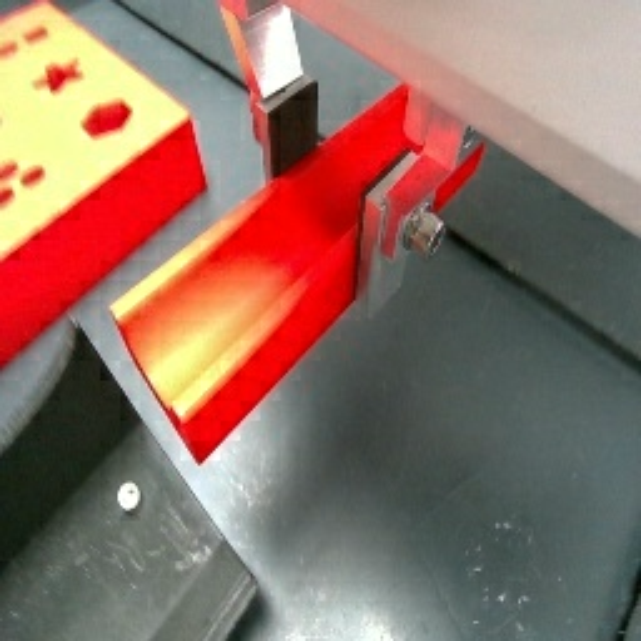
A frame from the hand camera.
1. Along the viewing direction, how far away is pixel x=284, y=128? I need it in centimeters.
15.0 centimeters
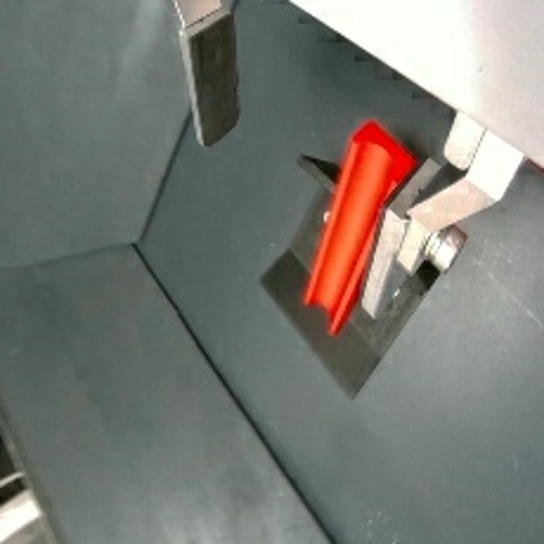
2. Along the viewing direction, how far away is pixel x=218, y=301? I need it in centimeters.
43.5 centimeters
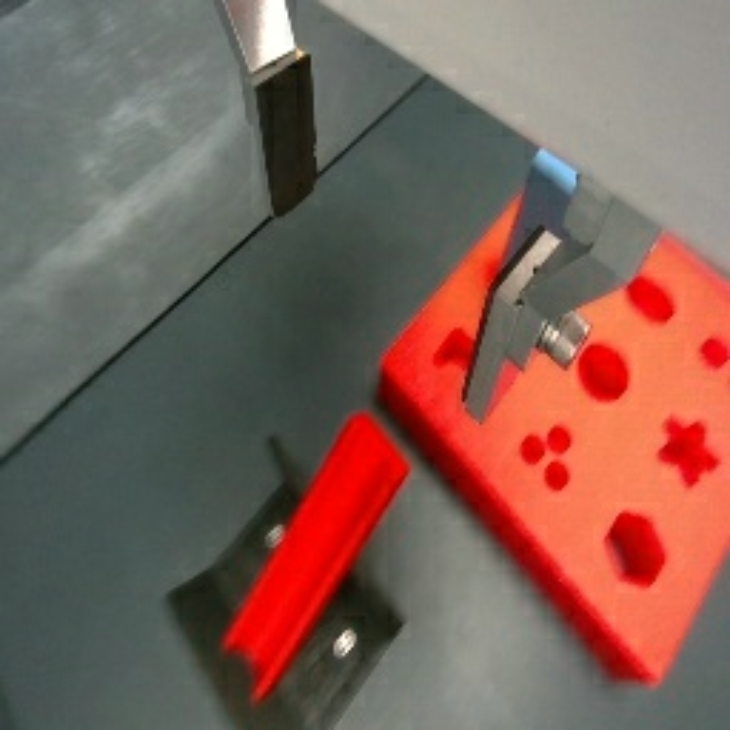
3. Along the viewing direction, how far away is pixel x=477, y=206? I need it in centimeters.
44.8 centimeters
